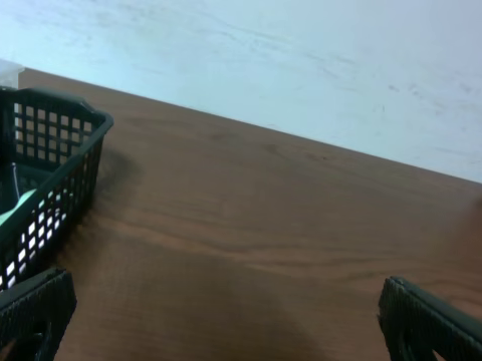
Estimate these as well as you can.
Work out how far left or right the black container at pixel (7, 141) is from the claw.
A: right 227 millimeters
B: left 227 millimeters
B: left 227 millimeters
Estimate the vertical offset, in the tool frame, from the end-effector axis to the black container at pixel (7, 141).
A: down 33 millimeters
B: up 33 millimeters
A: down 33 millimeters
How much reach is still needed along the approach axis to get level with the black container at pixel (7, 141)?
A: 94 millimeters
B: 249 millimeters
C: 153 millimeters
B: 249 millimeters
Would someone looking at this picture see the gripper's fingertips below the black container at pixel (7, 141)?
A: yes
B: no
A: yes
